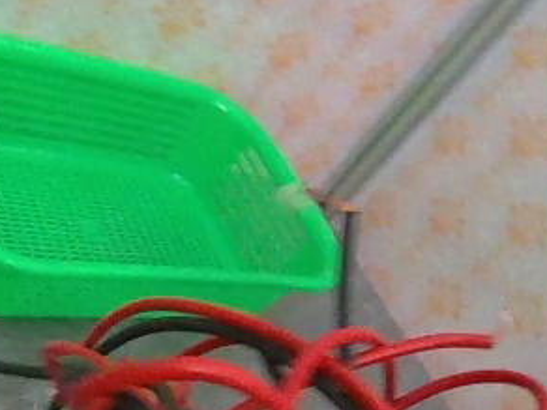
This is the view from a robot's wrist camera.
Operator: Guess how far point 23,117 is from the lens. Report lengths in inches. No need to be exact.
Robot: 26
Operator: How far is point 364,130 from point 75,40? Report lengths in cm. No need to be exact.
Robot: 42
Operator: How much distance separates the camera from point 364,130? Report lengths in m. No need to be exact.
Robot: 0.96
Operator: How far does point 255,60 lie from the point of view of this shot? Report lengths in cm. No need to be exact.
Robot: 78
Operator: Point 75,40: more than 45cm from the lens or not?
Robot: yep
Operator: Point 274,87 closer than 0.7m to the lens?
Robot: nope
